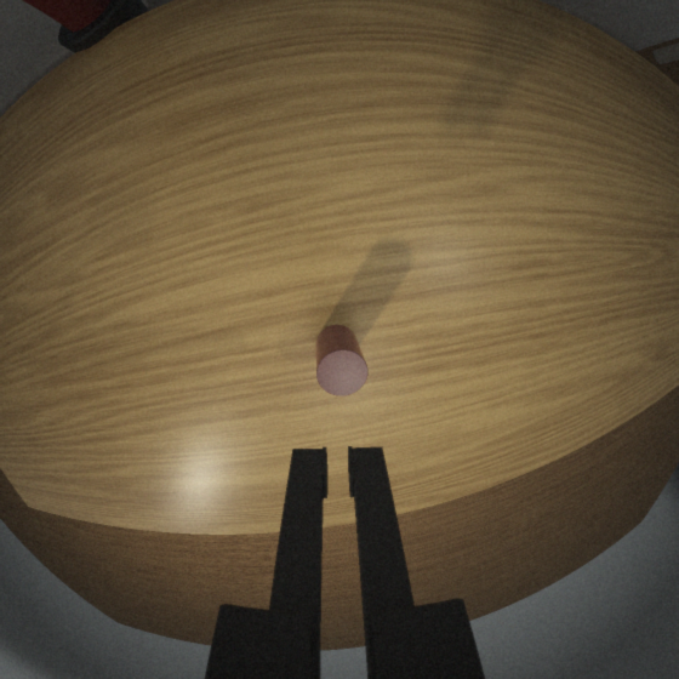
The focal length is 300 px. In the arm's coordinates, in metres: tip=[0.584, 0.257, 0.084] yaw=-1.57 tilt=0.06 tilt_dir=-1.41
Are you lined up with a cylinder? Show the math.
Cylinder: pixel (340, 361)
Going straight down, the gripper lands at: (328, 372)
Gap right in the image ≈ 0.007 m
Gap up in the image ≈ 0.007 m
Image right, in the arm's axes = (cos(yaw), sin(yaw)) = (cos(-1.57), sin(-1.57)) = (0.001, -1.000)
Image up, in the arm's axes = (-sin(yaw), cos(yaw)) = (1.000, 0.001)
Move = gap right × image right + gap up × image up = 0.007 × (0.001, -1.000) + 0.007 × (1.000, 0.001) = (0.007, -0.007) m
Goal = tip + move = (0.584, 0.257) + (0.007, -0.007) = (0.591, 0.250) m
Distance to move = √(0.007² + (-0.007)²) = 0.010 m
Lined up (within 0.02 m)? 0.010 < 0.02, so yes
